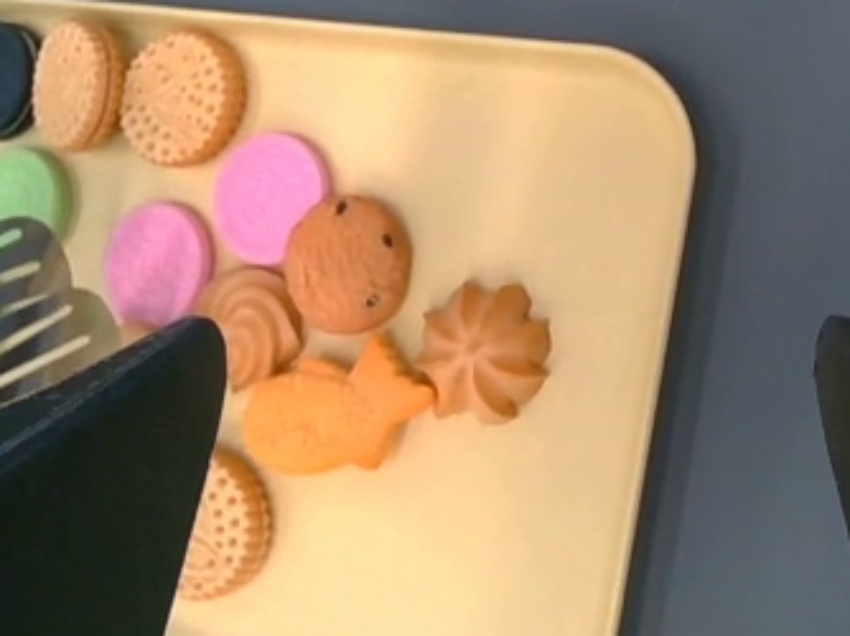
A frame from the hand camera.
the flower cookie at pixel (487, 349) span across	0.039m
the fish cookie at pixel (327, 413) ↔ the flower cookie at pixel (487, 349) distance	0.056m
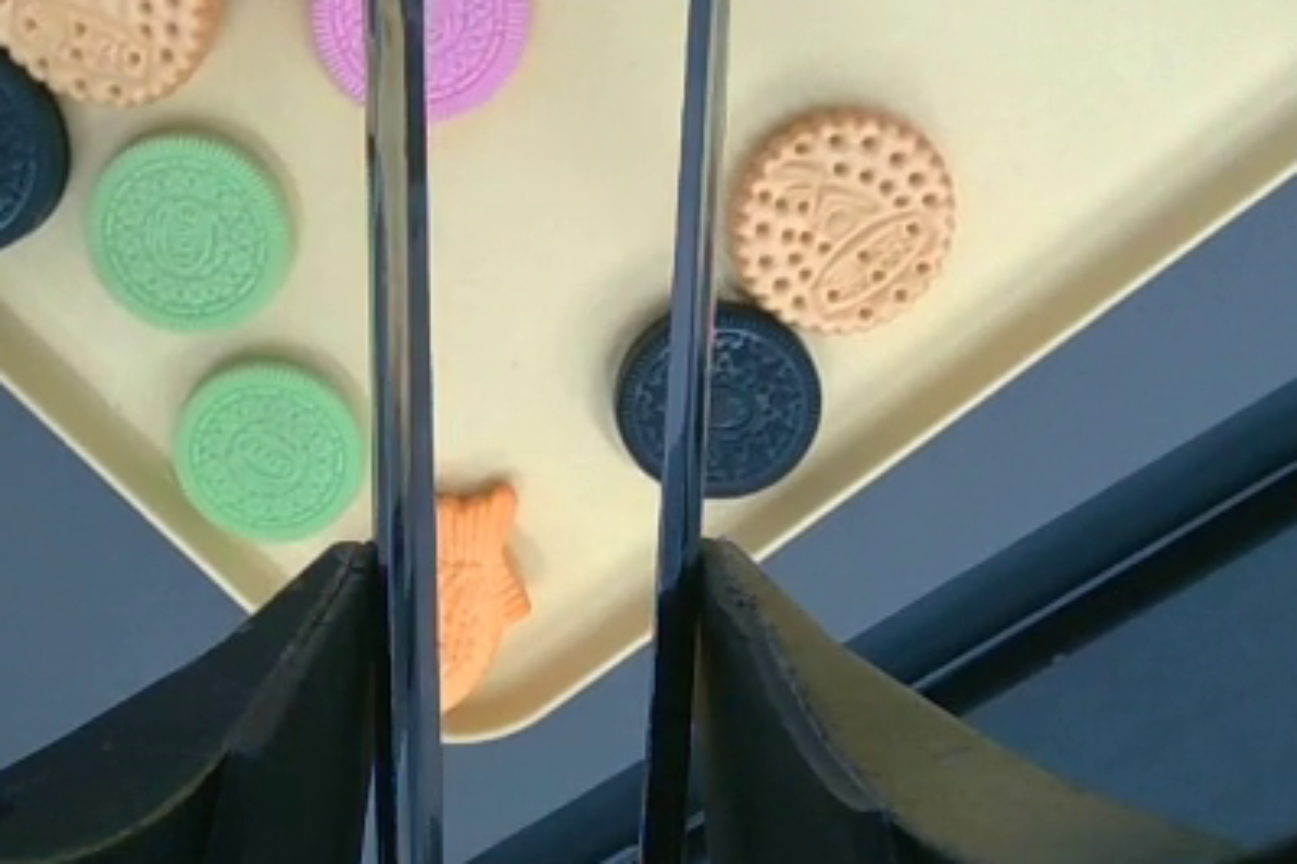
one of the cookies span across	0.043m
